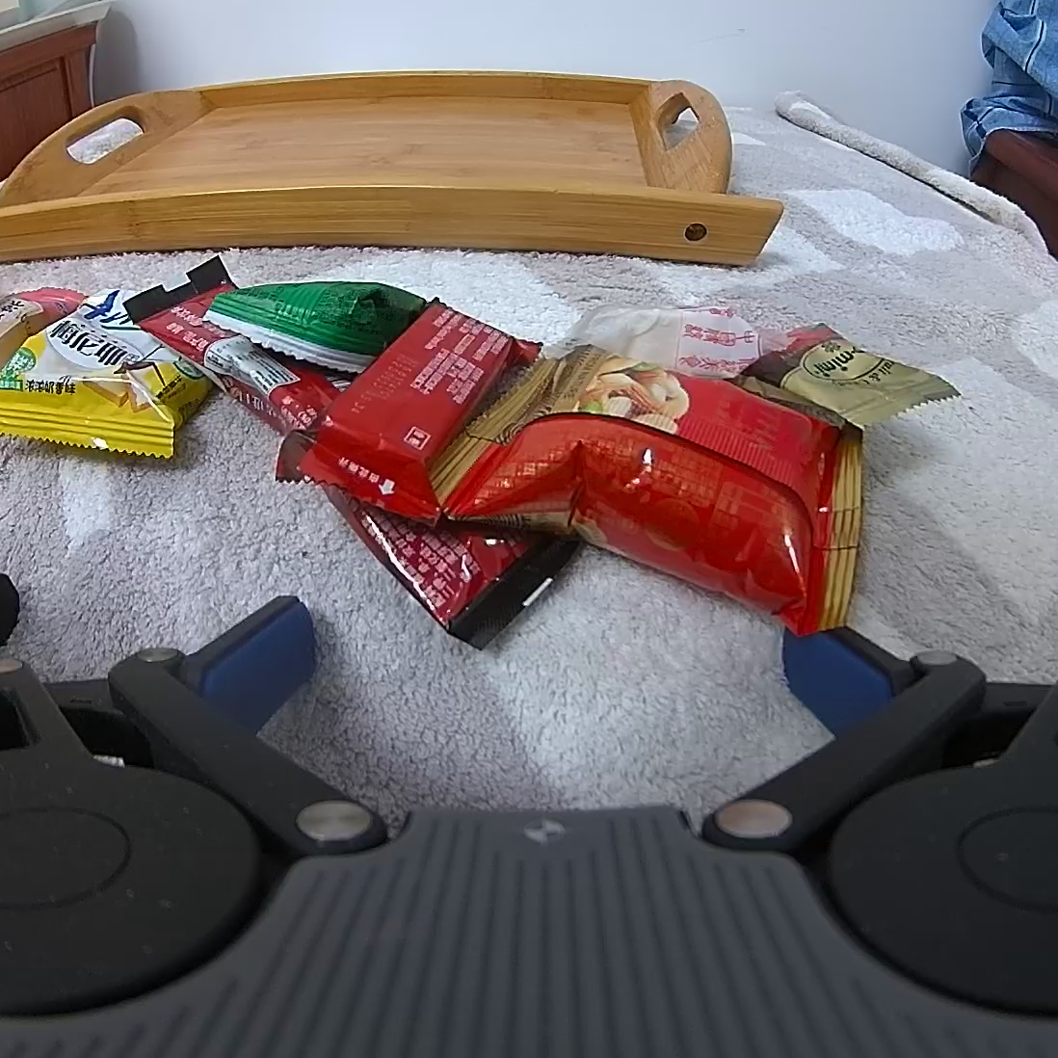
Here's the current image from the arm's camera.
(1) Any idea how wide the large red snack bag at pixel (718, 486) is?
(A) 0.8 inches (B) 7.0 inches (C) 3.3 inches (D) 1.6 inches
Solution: (D)
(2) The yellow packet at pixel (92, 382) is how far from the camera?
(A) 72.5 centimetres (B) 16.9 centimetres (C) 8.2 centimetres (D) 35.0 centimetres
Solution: (B)
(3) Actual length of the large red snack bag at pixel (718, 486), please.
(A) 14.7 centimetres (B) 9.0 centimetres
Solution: (B)
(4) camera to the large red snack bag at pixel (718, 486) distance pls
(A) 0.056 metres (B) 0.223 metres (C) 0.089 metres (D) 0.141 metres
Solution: (D)
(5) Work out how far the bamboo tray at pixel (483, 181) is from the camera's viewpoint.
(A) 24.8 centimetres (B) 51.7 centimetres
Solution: (A)
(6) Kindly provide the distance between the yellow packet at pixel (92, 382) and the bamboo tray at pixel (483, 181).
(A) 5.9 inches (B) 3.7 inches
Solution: (A)
